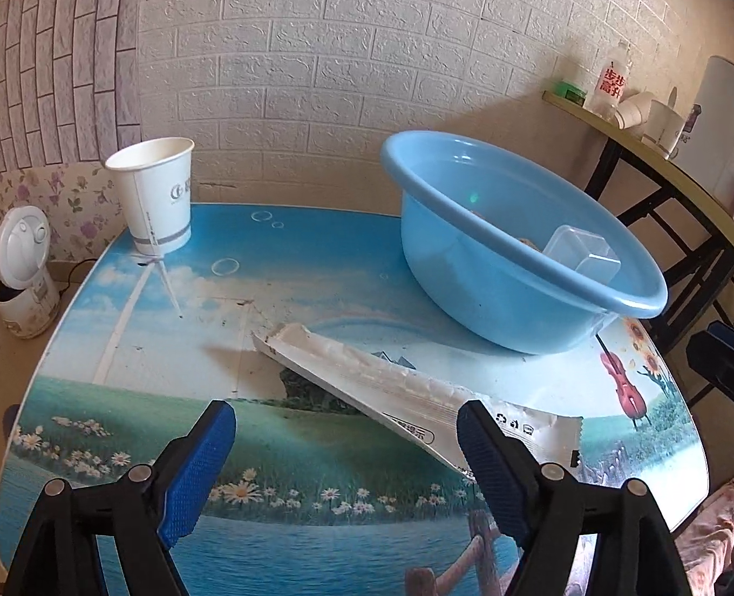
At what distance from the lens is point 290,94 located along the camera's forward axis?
1.850 ft

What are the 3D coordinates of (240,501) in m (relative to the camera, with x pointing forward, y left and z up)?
(0.122, 0.056, -0.092)

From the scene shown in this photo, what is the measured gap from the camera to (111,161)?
179 mm

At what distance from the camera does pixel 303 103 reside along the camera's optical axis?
1.904 feet

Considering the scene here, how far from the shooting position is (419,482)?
0.146m

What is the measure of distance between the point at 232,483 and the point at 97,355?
0.121 meters

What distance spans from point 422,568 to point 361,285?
0.627ft

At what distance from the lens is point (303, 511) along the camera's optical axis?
0.411 ft

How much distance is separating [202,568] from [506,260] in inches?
8.07

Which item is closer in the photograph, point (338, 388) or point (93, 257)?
point (338, 388)

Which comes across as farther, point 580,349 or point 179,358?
point 580,349

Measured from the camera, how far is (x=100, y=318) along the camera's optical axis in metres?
0.175

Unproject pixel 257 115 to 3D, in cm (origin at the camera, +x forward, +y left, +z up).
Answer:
(58.6, 22.0, 38.1)

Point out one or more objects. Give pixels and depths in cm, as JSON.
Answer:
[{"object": "crinkly white sachet", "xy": [391, 381], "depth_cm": 16.1}, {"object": "round blue plastic basin", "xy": [455, 252], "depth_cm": 18.7}]

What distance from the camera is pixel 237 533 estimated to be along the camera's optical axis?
0.361 feet

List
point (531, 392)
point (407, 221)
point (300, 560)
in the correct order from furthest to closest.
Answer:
point (407, 221), point (531, 392), point (300, 560)

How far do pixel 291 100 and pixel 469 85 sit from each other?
36.3 centimetres

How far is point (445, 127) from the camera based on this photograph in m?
0.629
